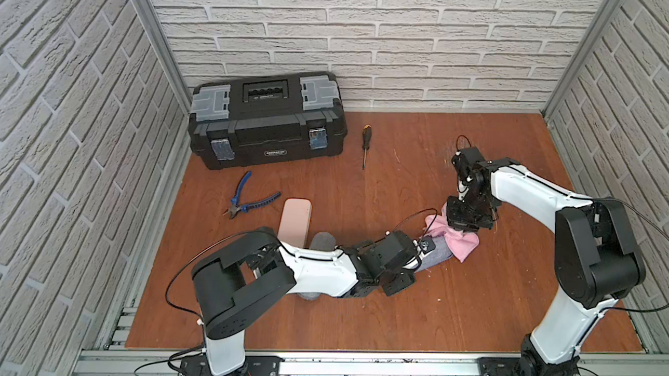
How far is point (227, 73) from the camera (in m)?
1.165
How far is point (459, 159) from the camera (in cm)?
82.0
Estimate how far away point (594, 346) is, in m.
0.800
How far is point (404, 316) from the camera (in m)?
0.837
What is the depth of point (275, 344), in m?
0.799
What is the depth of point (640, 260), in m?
0.503
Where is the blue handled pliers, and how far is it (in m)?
(235, 208), 0.983 m
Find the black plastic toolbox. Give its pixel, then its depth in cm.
(298, 116), 97.1 cm
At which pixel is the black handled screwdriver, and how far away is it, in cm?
(366, 131), 114.9 cm
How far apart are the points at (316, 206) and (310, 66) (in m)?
0.428
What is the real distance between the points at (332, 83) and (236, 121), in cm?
28.3
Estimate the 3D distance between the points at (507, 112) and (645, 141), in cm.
41.7
